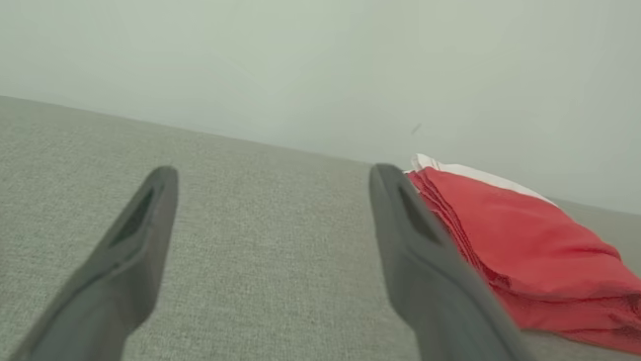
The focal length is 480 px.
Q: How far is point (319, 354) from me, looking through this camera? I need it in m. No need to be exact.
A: 0.26
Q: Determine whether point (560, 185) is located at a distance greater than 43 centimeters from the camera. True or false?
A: True
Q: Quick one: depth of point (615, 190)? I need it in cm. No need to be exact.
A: 76
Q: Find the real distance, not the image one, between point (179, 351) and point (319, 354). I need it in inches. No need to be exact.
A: 3
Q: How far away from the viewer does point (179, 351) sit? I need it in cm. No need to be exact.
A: 24
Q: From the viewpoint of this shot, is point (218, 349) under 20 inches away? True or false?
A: True
